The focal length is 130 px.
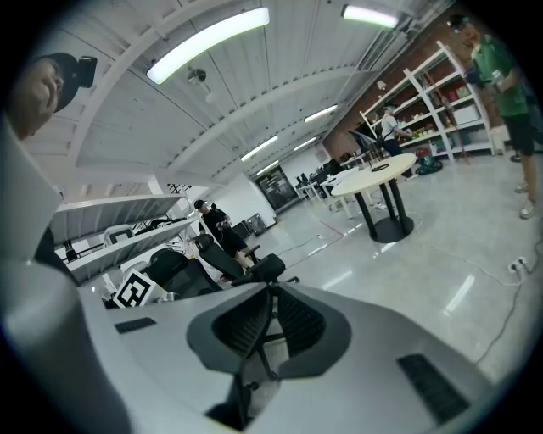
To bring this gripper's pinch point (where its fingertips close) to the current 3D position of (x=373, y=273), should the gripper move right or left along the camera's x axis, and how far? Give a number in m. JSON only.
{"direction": "right", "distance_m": 0.899}

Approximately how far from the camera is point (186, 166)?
8.319 ft

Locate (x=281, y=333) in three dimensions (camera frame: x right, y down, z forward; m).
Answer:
(0.047, 0.882, 0.797)

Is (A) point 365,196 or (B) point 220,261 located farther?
(A) point 365,196

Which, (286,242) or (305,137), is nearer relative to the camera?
(286,242)

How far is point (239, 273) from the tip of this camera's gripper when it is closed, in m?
1.263

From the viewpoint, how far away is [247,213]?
5.158 meters

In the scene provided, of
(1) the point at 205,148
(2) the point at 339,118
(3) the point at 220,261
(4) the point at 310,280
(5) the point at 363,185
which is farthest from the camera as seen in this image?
(2) the point at 339,118

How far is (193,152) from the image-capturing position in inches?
79.06

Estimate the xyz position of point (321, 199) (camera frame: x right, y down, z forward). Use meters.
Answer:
(1.731, -0.784, 4.610)

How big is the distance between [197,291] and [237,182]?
4.708 m

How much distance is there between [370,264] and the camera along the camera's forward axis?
1.040m

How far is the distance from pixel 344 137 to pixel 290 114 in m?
3.160

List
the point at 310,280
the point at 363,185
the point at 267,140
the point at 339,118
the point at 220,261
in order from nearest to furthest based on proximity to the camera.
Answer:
the point at 363,185
the point at 220,261
the point at 310,280
the point at 267,140
the point at 339,118

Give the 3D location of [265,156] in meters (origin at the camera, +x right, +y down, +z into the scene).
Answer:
(-0.414, -2.640, 4.906)

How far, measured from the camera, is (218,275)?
169.2cm

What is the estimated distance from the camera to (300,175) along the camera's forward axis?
5.060 m

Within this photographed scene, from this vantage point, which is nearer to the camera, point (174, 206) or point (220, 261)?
point (220, 261)

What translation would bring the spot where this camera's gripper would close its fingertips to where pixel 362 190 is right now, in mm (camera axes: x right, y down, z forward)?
(702, -293, 776)

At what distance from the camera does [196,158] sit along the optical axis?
2557 millimetres

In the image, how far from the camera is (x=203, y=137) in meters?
1.948

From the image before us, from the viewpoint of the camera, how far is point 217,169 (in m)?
3.737

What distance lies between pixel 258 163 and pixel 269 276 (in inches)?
193.62

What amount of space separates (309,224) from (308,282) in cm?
194.6

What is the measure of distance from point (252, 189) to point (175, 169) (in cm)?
315.8

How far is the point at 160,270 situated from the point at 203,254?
41.4cm

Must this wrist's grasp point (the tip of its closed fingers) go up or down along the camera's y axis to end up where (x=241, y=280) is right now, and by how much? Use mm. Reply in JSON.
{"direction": "down", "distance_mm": 449}
